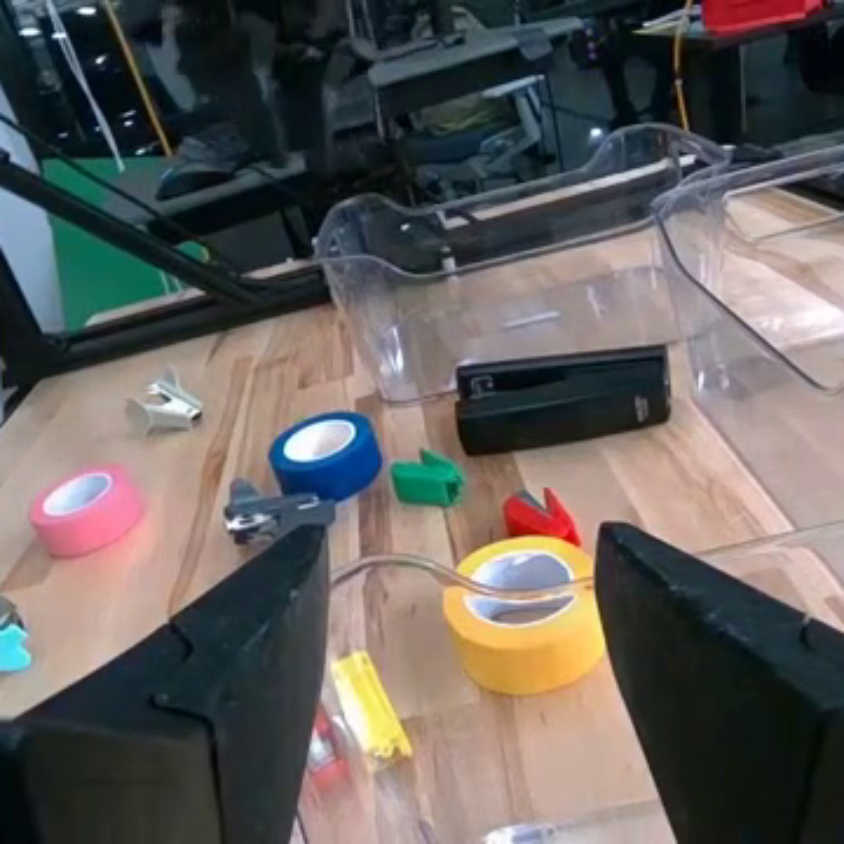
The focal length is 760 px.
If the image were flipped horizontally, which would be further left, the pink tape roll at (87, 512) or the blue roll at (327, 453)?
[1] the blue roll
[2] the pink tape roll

[1] the blue roll

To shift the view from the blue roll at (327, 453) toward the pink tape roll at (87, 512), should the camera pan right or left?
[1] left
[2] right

[1] left

